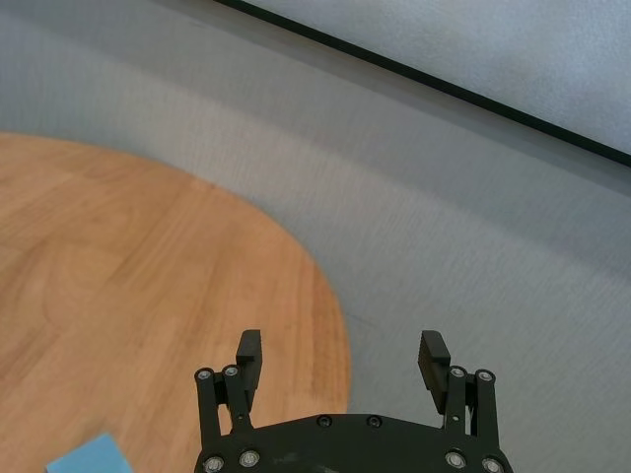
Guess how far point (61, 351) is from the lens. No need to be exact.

28 centimetres

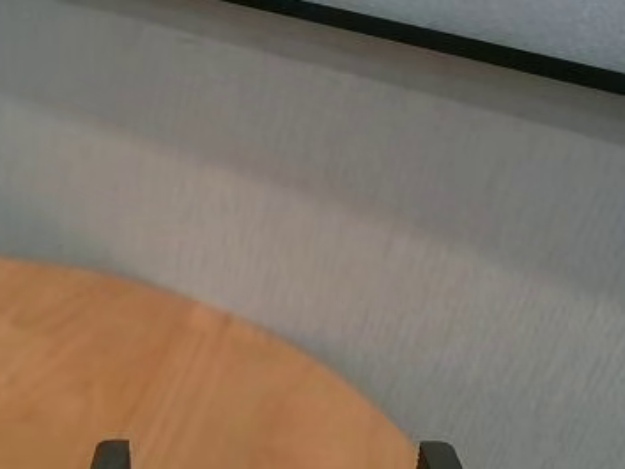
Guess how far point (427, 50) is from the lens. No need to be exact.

46 centimetres

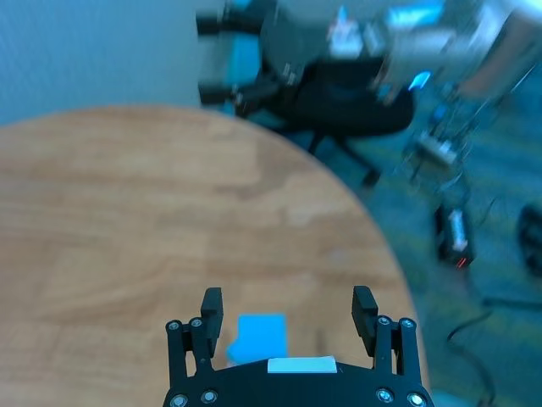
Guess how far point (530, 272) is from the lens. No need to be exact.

121 centimetres

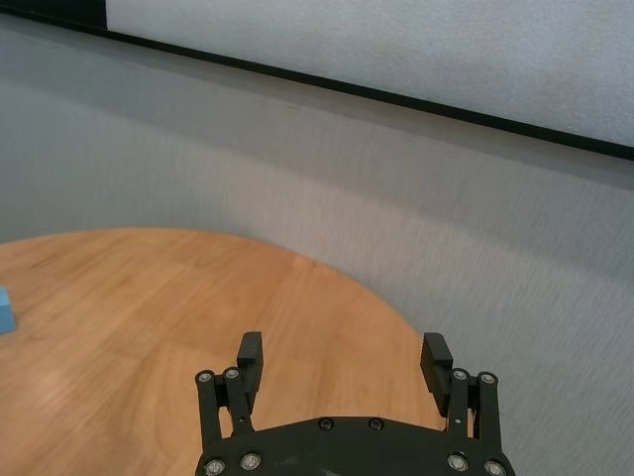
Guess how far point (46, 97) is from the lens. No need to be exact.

72 centimetres

